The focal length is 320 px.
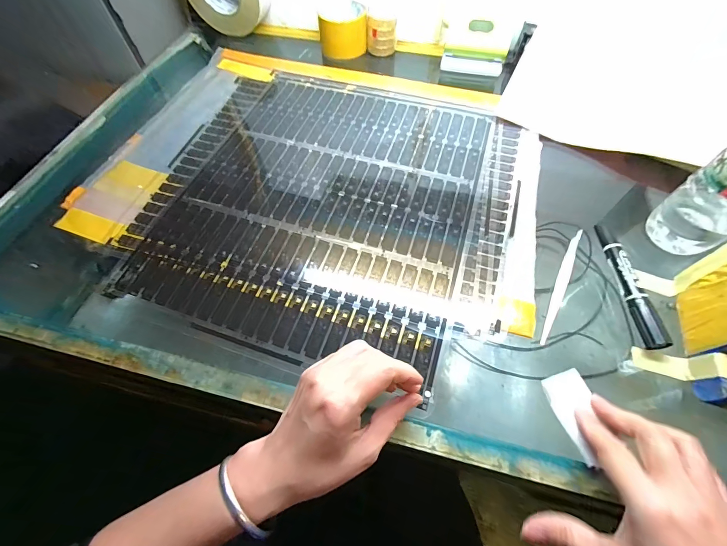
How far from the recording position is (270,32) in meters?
0.597

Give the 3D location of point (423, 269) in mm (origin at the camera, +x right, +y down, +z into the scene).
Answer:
(63, -3, 335)

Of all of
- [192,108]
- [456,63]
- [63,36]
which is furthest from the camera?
[63,36]

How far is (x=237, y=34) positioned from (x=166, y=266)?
1.668ft

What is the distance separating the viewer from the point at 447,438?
0.875ft

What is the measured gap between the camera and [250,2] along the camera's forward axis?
0.543 metres

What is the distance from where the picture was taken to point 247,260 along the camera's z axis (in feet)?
1.130

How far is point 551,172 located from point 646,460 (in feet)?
1.644

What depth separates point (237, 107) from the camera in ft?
1.583

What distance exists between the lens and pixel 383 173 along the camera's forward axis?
1.334 ft

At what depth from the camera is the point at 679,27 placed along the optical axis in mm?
525

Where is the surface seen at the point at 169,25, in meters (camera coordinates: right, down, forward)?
(-0.496, -0.634, 0.818)

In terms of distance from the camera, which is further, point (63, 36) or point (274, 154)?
point (63, 36)

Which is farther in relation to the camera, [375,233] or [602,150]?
[602,150]

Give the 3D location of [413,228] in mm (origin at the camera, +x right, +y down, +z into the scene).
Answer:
(57, -51, 363)

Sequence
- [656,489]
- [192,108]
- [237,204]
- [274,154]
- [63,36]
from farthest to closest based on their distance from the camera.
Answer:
[63,36]
[192,108]
[274,154]
[237,204]
[656,489]

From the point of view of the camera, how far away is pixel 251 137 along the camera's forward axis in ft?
1.460

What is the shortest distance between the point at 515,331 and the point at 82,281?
24.92 inches

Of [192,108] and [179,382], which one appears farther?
[192,108]

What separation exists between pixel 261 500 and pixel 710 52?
756mm

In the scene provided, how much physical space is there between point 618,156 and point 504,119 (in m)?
0.158

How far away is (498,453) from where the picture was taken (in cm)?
26.0

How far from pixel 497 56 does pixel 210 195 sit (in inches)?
19.31
